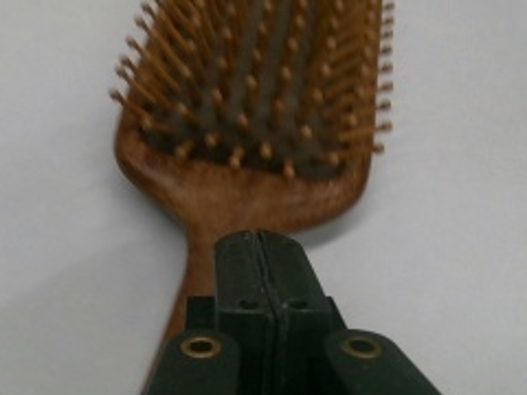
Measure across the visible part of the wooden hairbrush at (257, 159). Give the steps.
Physical size: about 7.9 cm
Opposite edges: (117, 159), (369, 159)
Size in pixels = 369 - 117 = 252 px
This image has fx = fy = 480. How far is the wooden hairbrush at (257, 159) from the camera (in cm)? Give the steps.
Distance from the camera = focal length * physical size / size in pixels = 480 * 7.9 / 252 = 15.0 cm
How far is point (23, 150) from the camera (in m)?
0.17
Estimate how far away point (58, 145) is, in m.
0.17
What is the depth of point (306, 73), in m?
0.15
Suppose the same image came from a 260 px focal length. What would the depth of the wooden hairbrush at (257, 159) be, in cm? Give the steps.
Distance from the camera = focal length * physical size / size in pixels = 260 * 7.9 / 252 = 8.2 cm
